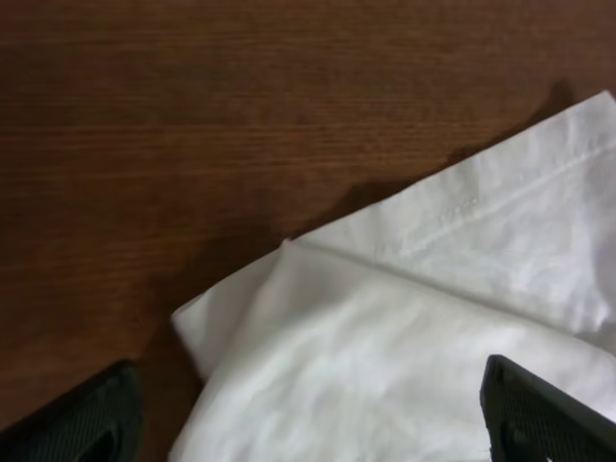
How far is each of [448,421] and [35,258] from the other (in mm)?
139

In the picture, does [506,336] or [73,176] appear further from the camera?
[506,336]

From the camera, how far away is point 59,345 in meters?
0.115

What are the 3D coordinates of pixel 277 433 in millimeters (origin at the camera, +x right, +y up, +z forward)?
(-9, -62, 126)

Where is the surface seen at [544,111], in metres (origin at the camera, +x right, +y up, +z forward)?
(0.093, 0.047, 0.161)

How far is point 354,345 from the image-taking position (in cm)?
13.4

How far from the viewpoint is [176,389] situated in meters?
0.122

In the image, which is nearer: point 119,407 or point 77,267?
point 119,407

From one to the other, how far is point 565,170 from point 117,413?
0.169m

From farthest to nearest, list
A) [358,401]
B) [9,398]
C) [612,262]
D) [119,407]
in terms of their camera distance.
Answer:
[612,262]
[358,401]
[9,398]
[119,407]

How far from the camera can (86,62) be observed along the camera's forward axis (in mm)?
121

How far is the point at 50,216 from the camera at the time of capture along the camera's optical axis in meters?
0.116

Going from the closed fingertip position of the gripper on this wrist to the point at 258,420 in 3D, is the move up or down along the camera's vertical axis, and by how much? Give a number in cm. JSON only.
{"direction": "down", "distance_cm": 2.2}

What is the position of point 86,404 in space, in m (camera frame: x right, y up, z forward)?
(-0.040, -0.031, 0.074)

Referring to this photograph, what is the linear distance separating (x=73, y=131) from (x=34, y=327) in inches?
2.19

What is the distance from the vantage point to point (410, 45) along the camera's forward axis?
0.147 metres

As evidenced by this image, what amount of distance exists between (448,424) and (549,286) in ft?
0.211

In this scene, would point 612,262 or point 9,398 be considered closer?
point 9,398

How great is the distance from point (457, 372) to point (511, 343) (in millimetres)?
23

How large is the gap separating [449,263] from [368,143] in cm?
5.0

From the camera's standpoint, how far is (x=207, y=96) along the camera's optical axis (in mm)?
129

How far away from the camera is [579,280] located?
159mm

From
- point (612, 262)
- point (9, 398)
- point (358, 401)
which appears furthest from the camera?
point (612, 262)

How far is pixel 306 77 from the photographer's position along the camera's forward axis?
13.7 cm

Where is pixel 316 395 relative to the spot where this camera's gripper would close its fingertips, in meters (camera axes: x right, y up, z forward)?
(0.002, -0.018, 0.035)

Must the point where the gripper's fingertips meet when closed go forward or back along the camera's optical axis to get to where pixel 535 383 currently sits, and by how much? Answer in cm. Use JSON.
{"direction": "back", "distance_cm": 1.9}

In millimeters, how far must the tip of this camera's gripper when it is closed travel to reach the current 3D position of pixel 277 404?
37
